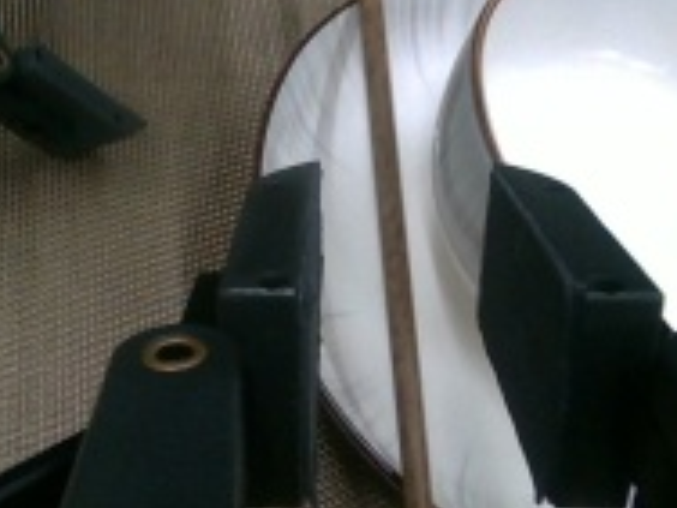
Q: Camera-to-spot at pixel (635,59) range?
A: approximately 8.0 in
Q: How much farther away does the spot at pixel (207,196) sit than the spot at pixel (307,214)?
A: approximately 5.1 in
Q: Estimate how far from the lens the spot at pixel (214,55) is.
A: approximately 9.5 in
Q: Need depth of the spot at pixel (491,48) from the camera.
A: approximately 7.0 in
Q: is the camera less than 4 in away from the spot at pixel (239,351)
Yes or no?
A: yes
Q: How far off is the spot at pixel (203,426) from whoever took this picture?
A: approximately 2.4 in
Q: Estimate how far the spot at pixel (635,59) lies from the spot at pixel (491,48) in the physical scene.
A: approximately 2.0 in
Q: Give the 3D distance separating the spot at pixel (214,55) and the spot at pixel (307,214).
A: approximately 6.5 in
